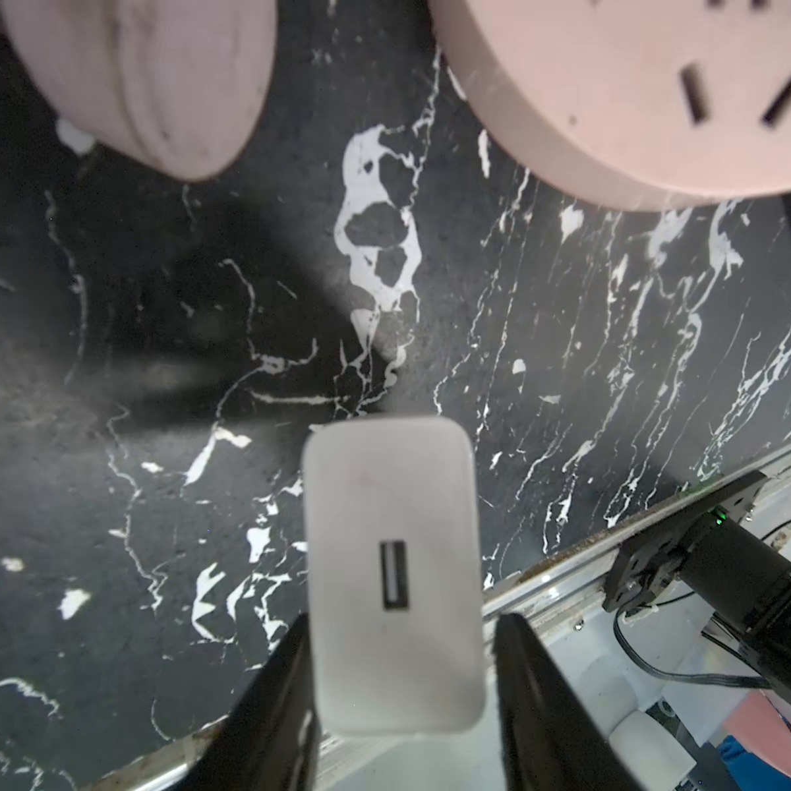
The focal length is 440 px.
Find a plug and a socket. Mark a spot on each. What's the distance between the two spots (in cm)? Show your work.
Plug: at (392, 549), depth ~ 8.1 cm
Socket: at (680, 103), depth ~ 6.2 cm
Offset in the image plane ~ 7.8 cm
Depth offset = 8.1 - 6.2 = 1.9 cm
Straight-line distance = sqrt(offset in the image plane**2 + depth offset**2) = sqrt(7.8**2 + 1.9**2) = 8.0 cm
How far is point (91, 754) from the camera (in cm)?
15.0
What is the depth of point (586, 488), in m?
0.24
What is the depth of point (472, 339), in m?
0.15
